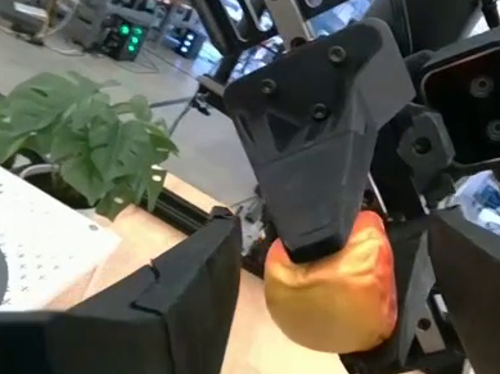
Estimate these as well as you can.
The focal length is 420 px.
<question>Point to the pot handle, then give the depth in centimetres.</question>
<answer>There isn't a pot handle in this view.</answer>
